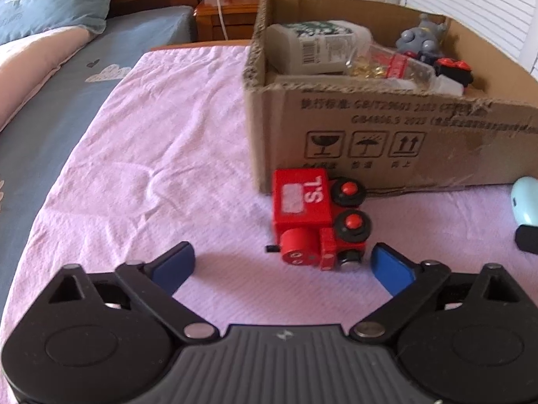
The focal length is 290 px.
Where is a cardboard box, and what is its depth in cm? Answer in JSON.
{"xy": [404, 145], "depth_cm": 15.3}
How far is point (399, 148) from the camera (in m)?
0.154
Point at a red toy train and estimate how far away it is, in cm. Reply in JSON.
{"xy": [319, 221], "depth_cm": 13.8}
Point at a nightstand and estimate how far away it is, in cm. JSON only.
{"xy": [229, 9], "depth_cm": 72.8}
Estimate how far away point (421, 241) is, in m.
0.160
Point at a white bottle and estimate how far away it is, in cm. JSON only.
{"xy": [315, 46], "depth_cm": 22.3}
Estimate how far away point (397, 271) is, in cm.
11.1
